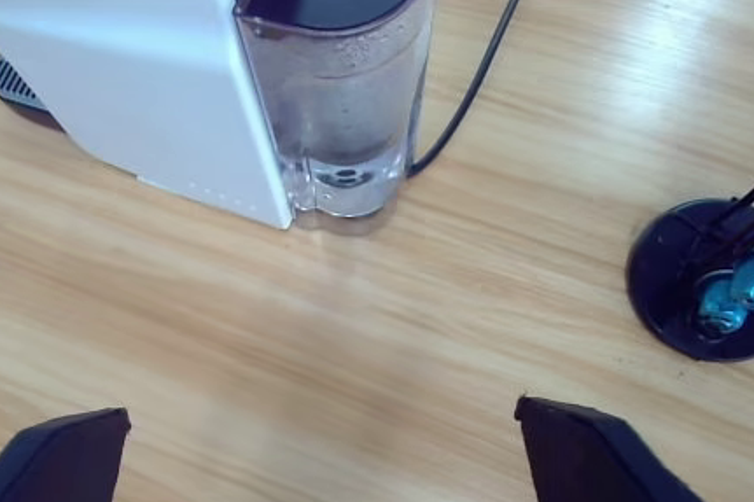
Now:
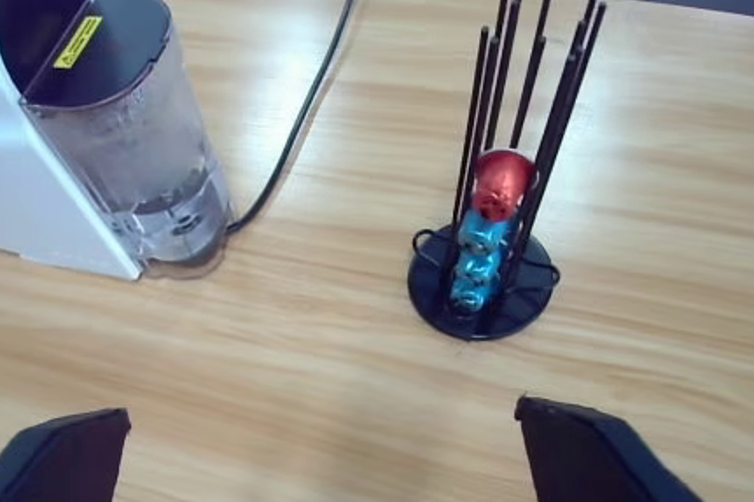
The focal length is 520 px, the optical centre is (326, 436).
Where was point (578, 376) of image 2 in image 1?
out of view
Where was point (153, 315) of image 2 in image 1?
[305, 278]
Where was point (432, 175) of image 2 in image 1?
[667, 128]
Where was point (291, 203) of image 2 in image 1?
[489, 145]
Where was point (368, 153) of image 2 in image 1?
[586, 83]
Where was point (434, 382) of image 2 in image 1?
[646, 405]
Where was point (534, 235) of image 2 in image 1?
out of view
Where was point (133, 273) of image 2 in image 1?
[285, 222]
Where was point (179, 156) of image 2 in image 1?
[403, 94]
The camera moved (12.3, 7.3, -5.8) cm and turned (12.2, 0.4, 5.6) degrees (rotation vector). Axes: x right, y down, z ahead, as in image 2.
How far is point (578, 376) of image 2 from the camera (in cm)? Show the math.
Match in image 1: out of view, so can't triangulate
Depth by eye ≈ 38.2 cm
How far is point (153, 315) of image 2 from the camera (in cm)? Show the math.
Match in image 1: (305, 278)
Lens distortion: small
Without the rotation = (305, 278) rotated by (-12.2, -0.4, -5.6) degrees = (293, 396)
Parallax in x = 293 - 153 = 140 px
Pixels from centre = 293 - 326 = -33 px
Depth = (focal length × move right - pixels from centre × move ahead) / parallax = (520 × 12.3 - (-33) × (-5.8)) / 140 = (6396 - 191.4) / 140 = 6204.6 / 140 = 44.3 cm
